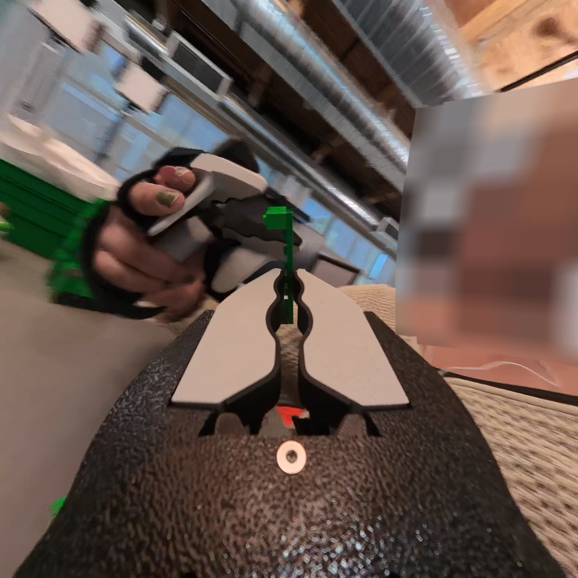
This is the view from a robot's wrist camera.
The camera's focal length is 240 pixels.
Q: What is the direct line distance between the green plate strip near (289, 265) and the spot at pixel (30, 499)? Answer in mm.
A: It comes to 164 mm.
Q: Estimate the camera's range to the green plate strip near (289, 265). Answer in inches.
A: Roughly 4.9 in.
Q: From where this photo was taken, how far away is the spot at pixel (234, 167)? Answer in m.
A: It's roughly 0.127 m from the lens.
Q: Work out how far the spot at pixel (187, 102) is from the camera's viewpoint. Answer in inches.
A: Around 143.8 in.
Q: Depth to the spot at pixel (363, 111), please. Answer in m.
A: I'd estimate 2.359 m.
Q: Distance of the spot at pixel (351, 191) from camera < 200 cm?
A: No
